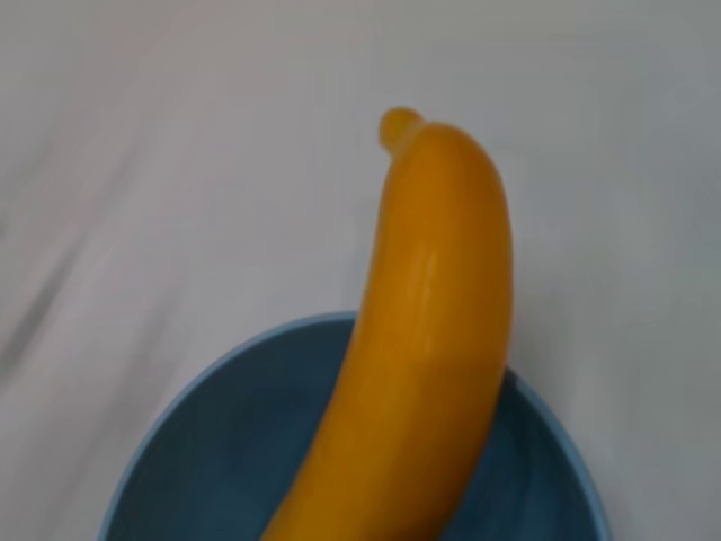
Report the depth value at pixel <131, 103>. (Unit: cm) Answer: 42.0 centimeters.
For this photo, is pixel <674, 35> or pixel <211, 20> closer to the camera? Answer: Pixel <674, 35>.
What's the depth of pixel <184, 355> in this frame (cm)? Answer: 31.8 centimeters.
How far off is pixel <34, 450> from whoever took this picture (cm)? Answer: 32.3 centimeters.
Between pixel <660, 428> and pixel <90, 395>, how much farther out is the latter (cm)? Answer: 9.3 centimeters.
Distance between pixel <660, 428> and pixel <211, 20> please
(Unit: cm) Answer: 34.7 centimeters.
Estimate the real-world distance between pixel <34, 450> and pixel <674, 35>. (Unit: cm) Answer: 34.7 centimeters.
